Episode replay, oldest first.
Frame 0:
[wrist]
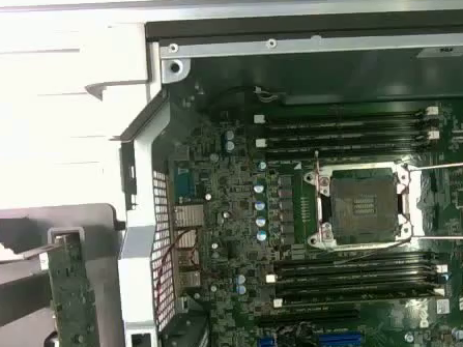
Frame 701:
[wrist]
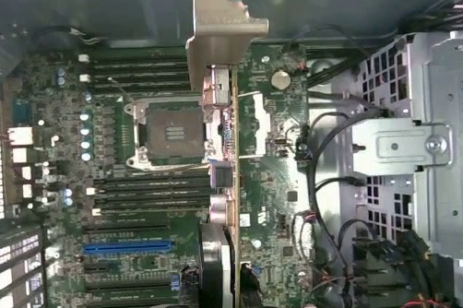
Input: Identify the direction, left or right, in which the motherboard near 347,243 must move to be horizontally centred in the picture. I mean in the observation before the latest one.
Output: left
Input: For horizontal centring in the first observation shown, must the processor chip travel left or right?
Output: left
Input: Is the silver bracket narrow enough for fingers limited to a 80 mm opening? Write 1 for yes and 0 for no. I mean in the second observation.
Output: 1
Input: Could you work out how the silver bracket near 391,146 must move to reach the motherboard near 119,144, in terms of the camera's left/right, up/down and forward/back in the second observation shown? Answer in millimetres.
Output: left 248 mm; up 7 mm; forward 71 mm
